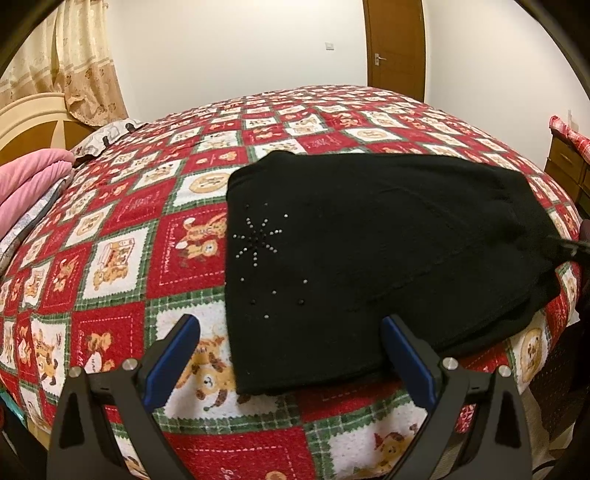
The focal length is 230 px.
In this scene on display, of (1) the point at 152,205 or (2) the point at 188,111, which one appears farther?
(2) the point at 188,111

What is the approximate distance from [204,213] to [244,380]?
0.155 m

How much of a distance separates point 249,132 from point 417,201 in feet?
1.345

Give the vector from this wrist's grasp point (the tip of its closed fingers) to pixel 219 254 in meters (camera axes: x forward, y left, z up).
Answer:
(0.034, 0.052, 0.033)

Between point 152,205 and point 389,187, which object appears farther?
point 152,205

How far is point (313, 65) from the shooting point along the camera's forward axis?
1717 mm

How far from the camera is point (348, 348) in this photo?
94 millimetres

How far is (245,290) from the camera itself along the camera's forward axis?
11.8cm

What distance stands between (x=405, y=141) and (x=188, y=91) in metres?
2.186

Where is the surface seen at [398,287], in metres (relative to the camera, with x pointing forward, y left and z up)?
(0.107, -0.057, -0.019)

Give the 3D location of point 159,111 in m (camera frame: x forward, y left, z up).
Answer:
(1.612, 1.259, 1.367)

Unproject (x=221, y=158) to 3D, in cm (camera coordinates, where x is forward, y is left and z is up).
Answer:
(30.8, 10.0, 14.1)

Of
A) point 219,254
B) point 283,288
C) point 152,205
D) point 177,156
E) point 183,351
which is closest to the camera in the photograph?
point 183,351

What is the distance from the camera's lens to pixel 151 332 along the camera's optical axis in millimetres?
127

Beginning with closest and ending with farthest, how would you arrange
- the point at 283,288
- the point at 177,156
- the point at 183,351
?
the point at 183,351 → the point at 283,288 → the point at 177,156

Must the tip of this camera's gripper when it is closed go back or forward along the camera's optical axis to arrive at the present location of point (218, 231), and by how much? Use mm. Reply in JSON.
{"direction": "forward", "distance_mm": 51}

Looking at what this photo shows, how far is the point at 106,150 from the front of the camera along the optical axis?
2.299 feet

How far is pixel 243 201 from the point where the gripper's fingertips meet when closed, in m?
0.078

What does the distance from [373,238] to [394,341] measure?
57 millimetres

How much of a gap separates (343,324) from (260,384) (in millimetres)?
47

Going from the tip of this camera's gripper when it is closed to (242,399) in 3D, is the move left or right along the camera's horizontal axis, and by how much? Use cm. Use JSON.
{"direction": "left", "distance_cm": 2.5}

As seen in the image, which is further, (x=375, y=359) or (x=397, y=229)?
(x=397, y=229)

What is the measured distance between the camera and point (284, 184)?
0.147 metres

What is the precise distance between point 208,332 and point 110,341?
88 mm

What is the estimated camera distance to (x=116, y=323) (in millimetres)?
130

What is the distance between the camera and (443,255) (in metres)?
0.112

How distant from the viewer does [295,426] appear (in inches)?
3.72
